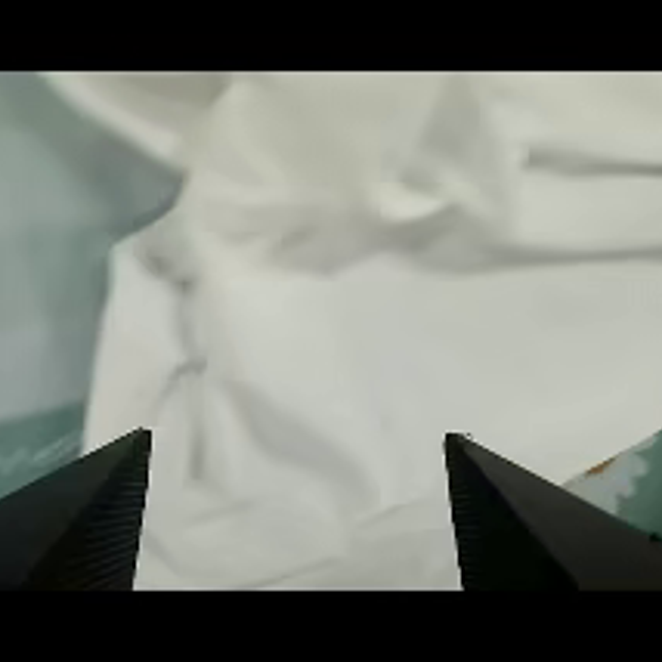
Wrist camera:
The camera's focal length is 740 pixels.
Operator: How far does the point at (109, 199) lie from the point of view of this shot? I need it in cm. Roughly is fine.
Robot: 29
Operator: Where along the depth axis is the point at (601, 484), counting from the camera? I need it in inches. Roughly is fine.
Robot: 20
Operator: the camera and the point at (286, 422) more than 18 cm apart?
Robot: Yes.
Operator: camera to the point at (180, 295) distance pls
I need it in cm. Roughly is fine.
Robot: 31
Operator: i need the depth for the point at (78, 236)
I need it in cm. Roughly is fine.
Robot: 28
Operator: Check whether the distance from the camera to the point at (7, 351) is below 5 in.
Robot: No.
